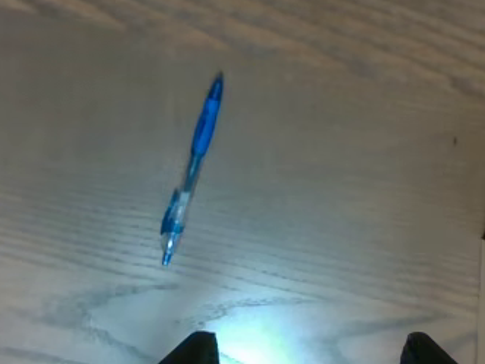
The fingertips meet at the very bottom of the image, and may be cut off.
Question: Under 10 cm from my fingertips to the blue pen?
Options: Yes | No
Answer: No

